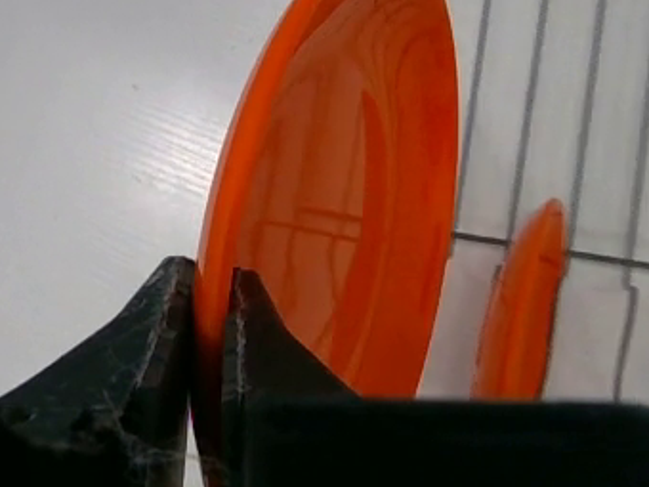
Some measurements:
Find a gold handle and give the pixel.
I can't spot any gold handle.
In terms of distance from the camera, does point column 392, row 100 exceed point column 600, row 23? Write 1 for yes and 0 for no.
0
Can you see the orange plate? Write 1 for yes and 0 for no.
1
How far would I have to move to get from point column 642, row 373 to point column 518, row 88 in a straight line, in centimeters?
~16.6cm
